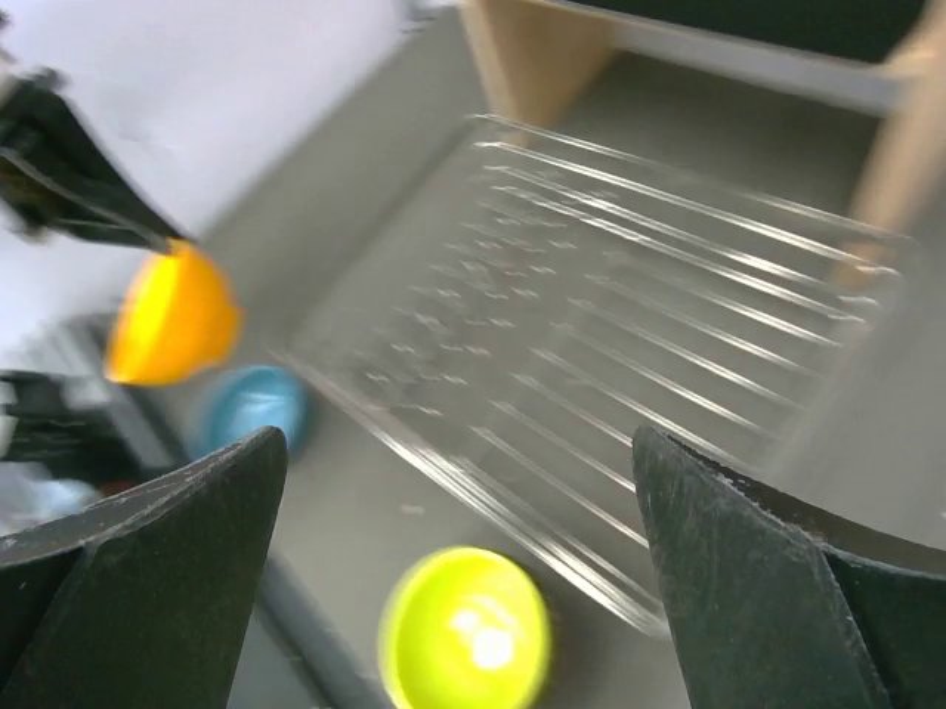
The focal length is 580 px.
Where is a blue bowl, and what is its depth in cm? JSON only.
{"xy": [254, 398], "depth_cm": 61.4}
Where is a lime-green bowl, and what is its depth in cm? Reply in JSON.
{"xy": [464, 638], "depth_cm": 40.6}
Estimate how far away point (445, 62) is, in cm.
81.4
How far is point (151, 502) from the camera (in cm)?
9.3
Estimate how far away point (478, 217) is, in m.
0.652
